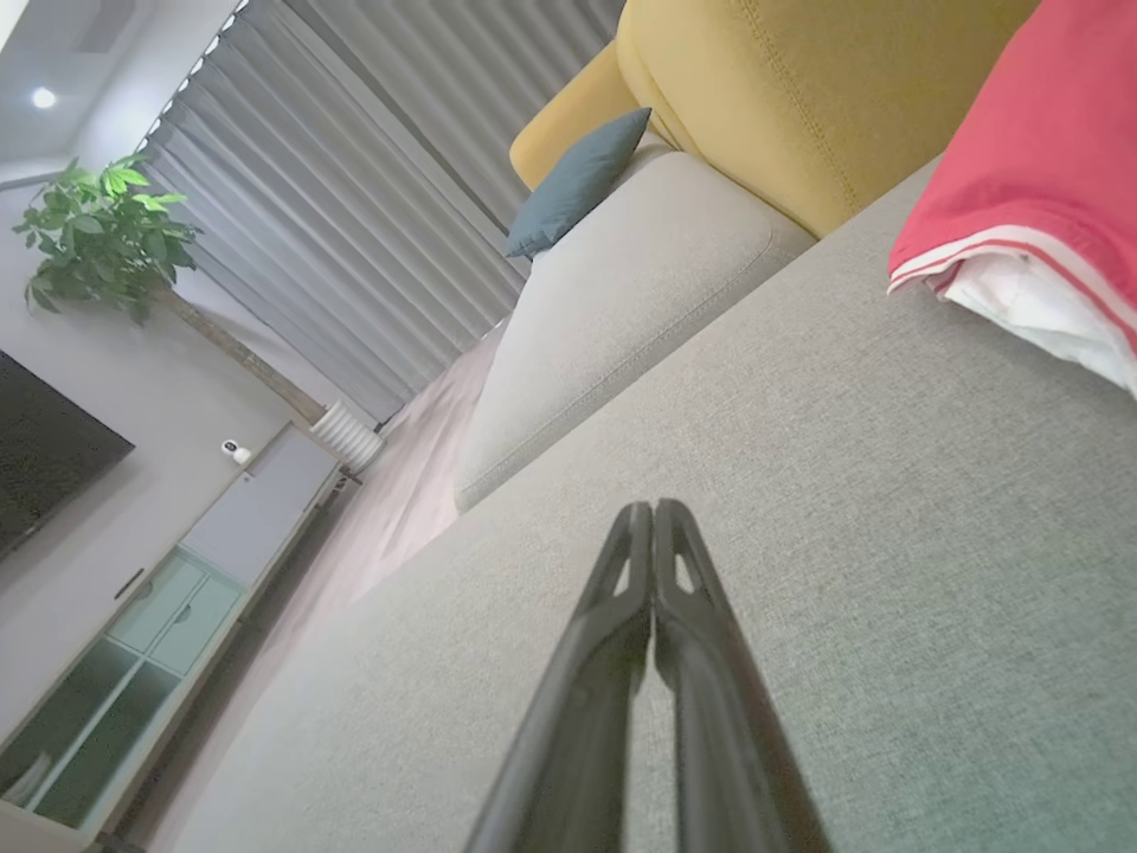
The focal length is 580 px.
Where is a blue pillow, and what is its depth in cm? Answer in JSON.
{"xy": [577, 184], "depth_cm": 162.1}
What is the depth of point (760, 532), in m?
0.245
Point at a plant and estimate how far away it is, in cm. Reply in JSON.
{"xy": [101, 232], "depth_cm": 256.4}
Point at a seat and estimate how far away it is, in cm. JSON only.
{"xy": [894, 616], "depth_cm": 18.7}
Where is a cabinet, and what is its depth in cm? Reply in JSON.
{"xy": [162, 616], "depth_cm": 204.1}
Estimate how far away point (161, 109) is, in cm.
316.3
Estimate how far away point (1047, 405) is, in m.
0.197
